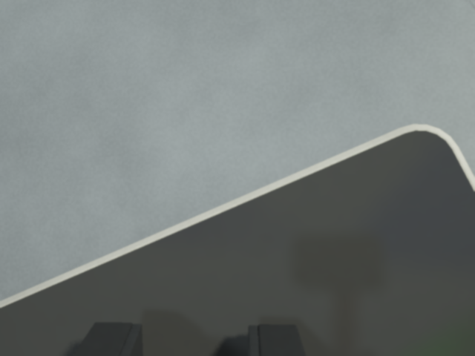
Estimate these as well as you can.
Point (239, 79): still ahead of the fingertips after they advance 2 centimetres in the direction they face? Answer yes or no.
yes
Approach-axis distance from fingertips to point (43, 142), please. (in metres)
~0.045 metres
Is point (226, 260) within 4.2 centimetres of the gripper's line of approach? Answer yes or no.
yes
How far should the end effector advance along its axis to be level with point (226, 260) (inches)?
~0.6 inches
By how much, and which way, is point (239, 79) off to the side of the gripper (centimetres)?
right 1.0 centimetres
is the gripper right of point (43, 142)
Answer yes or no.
yes
